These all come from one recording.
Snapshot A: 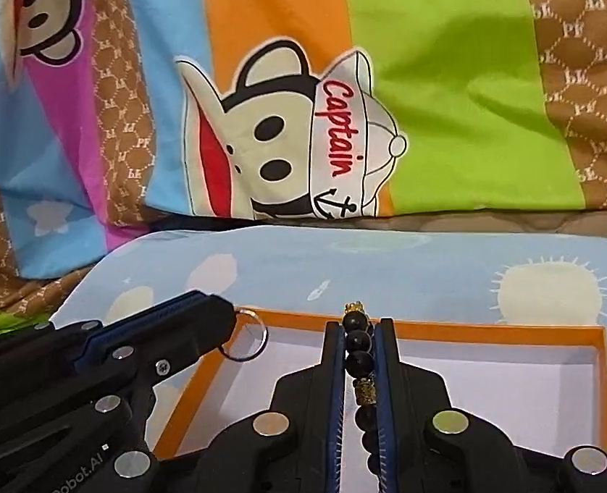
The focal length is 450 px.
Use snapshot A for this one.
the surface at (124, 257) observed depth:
421mm
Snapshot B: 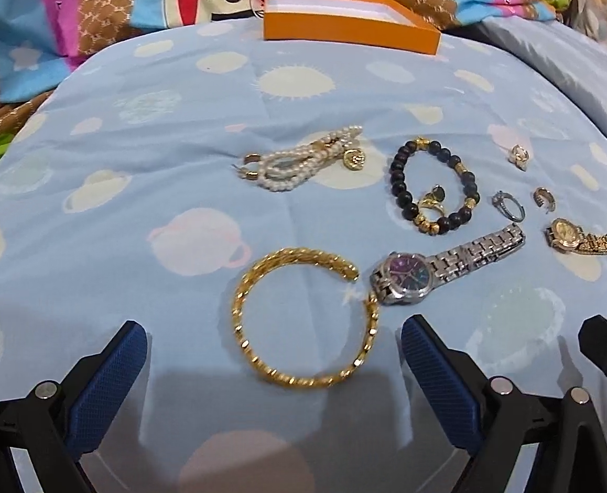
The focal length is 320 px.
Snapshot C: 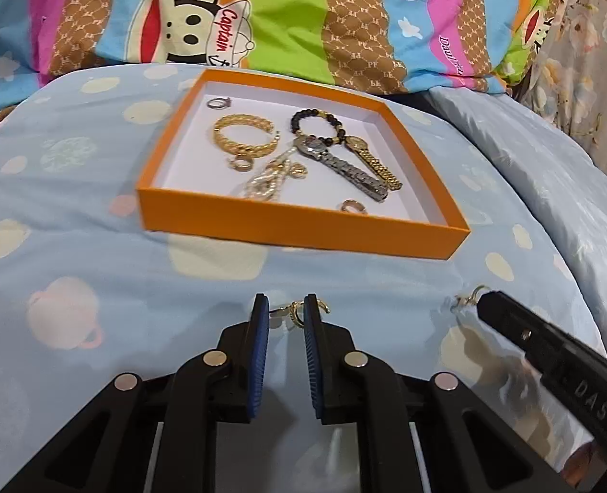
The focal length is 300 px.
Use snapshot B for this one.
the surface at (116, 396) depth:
82mm
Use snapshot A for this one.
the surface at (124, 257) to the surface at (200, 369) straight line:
224mm
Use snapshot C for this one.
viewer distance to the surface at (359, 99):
302mm
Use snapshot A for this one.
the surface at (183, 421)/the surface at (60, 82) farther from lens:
The surface at (60, 82)
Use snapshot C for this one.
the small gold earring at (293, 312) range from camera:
143mm
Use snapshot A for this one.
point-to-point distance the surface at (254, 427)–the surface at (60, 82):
602mm
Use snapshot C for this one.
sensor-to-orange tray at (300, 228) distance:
160mm
